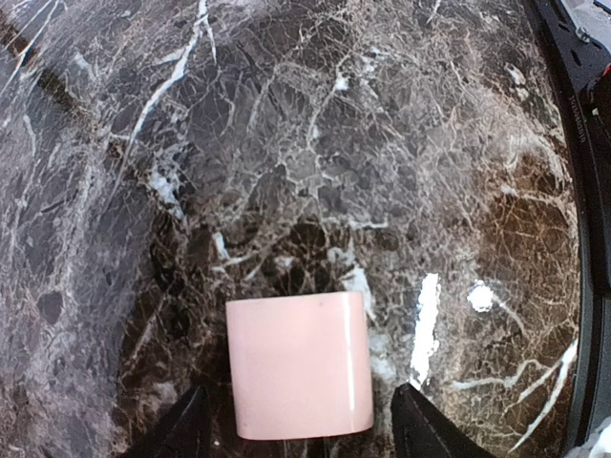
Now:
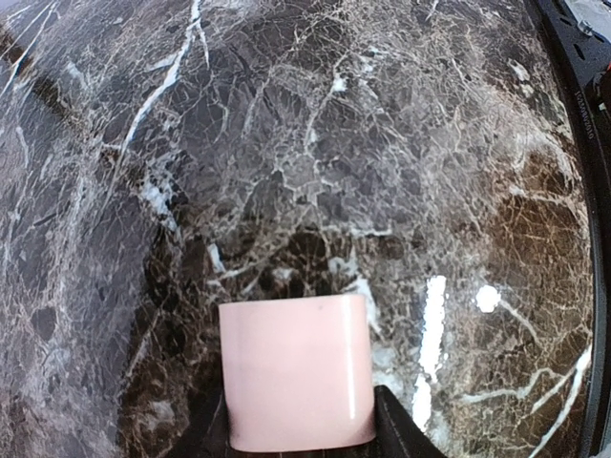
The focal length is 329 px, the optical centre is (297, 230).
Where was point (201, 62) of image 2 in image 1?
[209, 57]
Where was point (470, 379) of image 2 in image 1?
[459, 366]
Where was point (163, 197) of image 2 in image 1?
[170, 186]
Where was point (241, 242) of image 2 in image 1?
[244, 231]
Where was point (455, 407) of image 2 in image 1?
[445, 393]
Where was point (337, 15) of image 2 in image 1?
[341, 16]
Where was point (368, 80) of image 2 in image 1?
[369, 80]
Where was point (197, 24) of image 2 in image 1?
[204, 20]
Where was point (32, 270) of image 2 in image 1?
[39, 256]
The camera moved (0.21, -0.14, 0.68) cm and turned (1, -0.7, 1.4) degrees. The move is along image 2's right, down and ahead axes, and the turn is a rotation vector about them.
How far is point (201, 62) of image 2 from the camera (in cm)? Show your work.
Match in image 1: (209, 57)
Lens distortion: too large to triangulate
Estimated depth ≈ 14.8 cm
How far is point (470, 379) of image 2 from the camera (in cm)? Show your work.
Match in image 1: (459, 366)
Lens distortion: too large to triangulate
Estimated depth ≈ 9.9 cm
